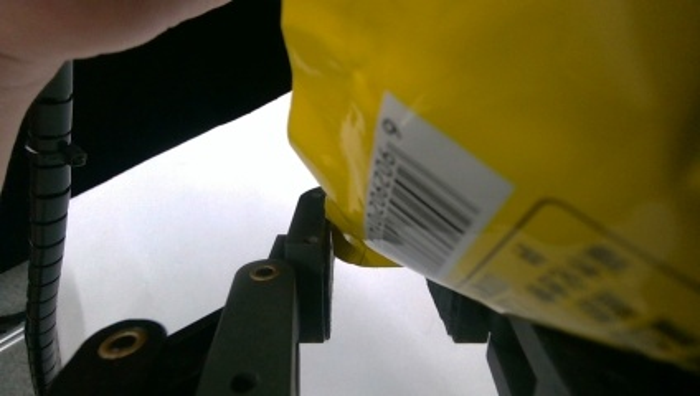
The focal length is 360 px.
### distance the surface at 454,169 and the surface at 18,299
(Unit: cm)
About 148.0cm, straight-line.

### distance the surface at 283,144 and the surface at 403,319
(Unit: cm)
About 20.6cm, straight-line.

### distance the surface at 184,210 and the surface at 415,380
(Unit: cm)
About 22.7cm, straight-line.

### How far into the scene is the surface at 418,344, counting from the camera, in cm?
Roughly 20.5cm.

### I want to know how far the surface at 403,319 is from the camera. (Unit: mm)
Close to 216mm.

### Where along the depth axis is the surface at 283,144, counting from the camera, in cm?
Depth: 34.8cm.

